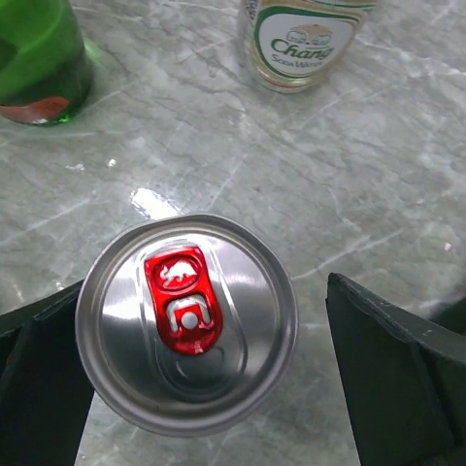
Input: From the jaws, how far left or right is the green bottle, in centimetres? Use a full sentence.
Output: The horizontal offset in the image from the tool tip to the green bottle is 8.8 cm to the left.
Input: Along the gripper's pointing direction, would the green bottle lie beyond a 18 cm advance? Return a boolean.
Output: False
